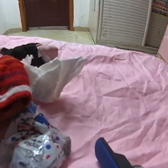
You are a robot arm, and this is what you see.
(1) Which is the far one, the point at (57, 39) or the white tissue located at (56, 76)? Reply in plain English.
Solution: It's the point at (57, 39).
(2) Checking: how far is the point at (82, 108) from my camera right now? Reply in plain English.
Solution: Maybe 17.2 cm.
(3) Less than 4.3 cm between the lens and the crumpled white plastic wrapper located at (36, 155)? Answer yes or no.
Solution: no
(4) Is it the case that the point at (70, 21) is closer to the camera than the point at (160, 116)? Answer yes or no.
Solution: no
